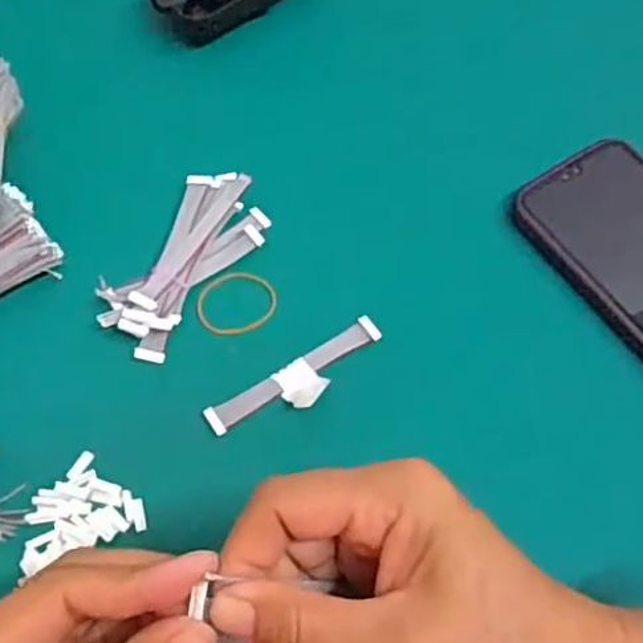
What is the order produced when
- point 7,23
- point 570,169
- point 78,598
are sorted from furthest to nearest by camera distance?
point 7,23 > point 570,169 > point 78,598

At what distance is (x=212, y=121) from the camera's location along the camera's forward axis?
50.2 centimetres

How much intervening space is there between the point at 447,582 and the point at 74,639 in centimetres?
12.5

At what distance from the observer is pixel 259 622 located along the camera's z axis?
21.6 centimetres

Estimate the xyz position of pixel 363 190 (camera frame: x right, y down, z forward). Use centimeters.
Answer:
(2.8, -8.7, 50.0)

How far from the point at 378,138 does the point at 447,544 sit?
332 millimetres

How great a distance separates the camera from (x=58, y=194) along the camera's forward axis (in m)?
0.48

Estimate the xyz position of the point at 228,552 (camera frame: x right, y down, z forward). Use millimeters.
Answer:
(-28, 69, 226)

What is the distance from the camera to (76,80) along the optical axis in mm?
479

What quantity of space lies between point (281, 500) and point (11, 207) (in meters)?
0.21

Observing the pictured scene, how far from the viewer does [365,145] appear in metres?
0.50

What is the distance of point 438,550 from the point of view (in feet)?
0.71

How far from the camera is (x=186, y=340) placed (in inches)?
14.11

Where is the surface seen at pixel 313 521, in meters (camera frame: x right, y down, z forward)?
(-0.002, 0.059, 0.224)

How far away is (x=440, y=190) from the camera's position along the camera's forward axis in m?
0.48

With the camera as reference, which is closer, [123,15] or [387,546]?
[387,546]

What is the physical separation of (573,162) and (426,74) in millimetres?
125

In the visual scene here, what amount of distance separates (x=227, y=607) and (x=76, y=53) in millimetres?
383

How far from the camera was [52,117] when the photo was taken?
47.7cm

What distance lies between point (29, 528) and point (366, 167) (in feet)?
0.99

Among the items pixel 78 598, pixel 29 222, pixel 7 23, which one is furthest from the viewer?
pixel 7 23

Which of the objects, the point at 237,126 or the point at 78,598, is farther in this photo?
the point at 237,126

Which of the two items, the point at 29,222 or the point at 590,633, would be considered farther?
the point at 29,222
